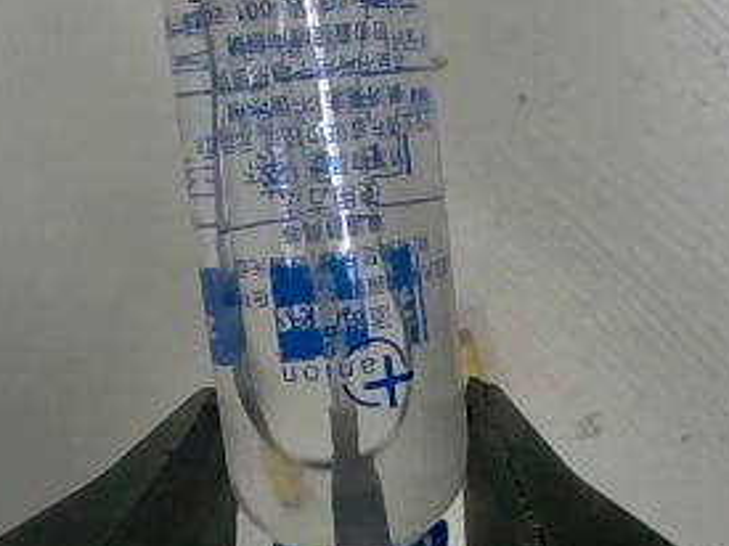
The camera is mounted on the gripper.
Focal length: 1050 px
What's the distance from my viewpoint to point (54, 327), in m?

0.304 metres.

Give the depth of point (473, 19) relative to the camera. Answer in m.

0.280 metres.

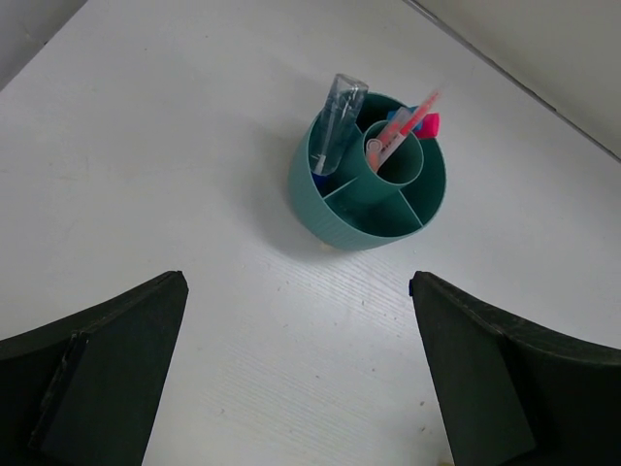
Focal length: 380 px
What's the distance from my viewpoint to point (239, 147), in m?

0.422 metres.

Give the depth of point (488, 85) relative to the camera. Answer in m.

0.563 metres.

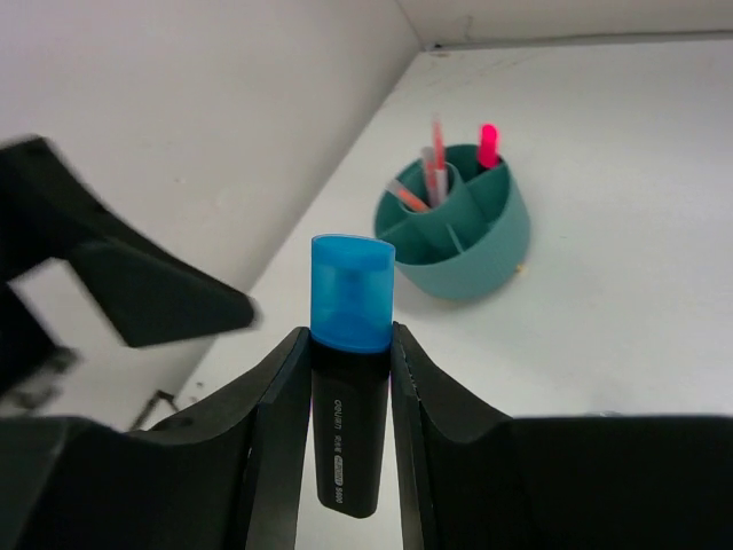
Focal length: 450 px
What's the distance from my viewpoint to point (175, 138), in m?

0.596 metres.

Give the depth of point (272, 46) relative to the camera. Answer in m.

0.642 metres.

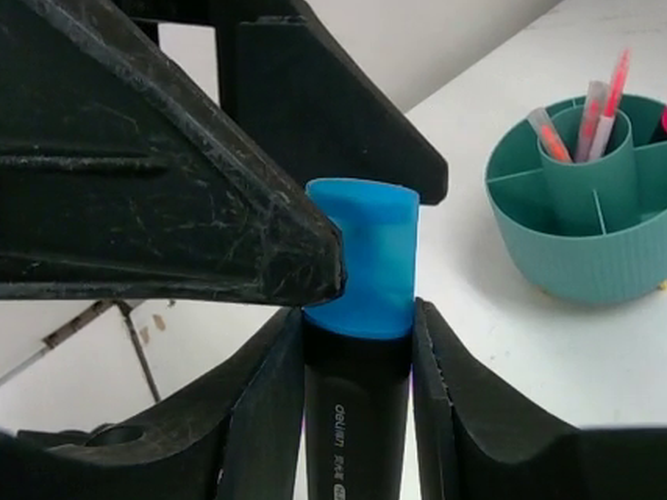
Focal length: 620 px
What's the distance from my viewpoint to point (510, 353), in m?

0.457 metres.

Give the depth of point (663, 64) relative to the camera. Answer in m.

0.591 metres.

